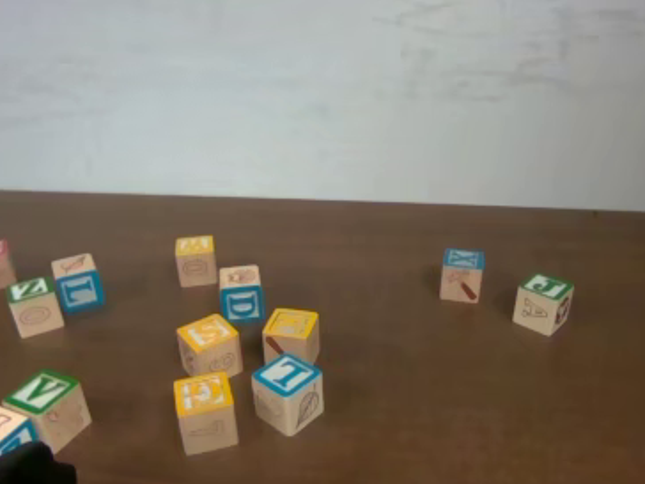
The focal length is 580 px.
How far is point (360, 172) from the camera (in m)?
0.615
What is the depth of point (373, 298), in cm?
46.0
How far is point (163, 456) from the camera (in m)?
0.320
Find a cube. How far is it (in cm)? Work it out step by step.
Position in the image: (204, 396)
Opposite edges: (199, 377), (213, 448)
Size in the image = √((213 − 199)² + (448 − 377)²) = 72 px
Physical size ≈ 4.0 cm
Distance from the camera = focal length × physical size / size in the image = 580 × 4.0 / 72 = 32.2 cm
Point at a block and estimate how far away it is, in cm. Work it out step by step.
Position in the image: (291, 378)
Opposite edges: (287, 355), (287, 435)
Size in the image = 435 − 355 = 80 px
Physical size ≈ 4.6 cm
Distance from the camera = focal length × physical size / size in the image = 580 × 4.6 / 80 = 33.4 cm
